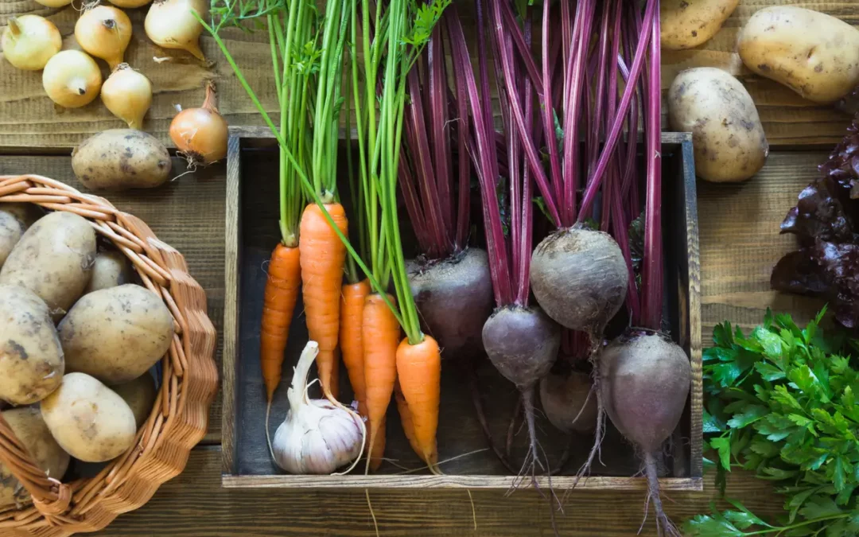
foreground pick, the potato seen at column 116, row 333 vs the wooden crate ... potato
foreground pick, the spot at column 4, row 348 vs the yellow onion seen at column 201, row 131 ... spot at column 4, row 348
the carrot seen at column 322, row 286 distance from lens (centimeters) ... 89
